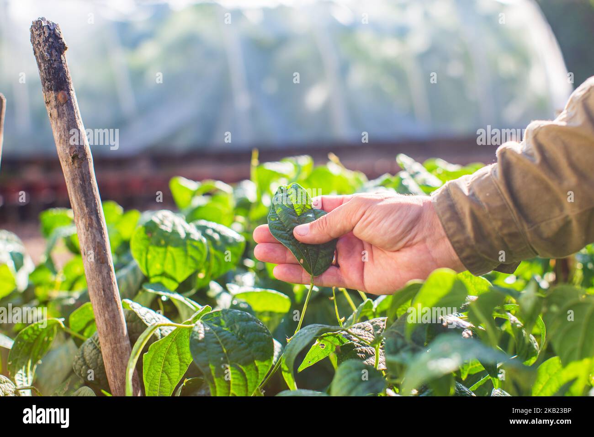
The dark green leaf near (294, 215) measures fifty-one millimetres across.
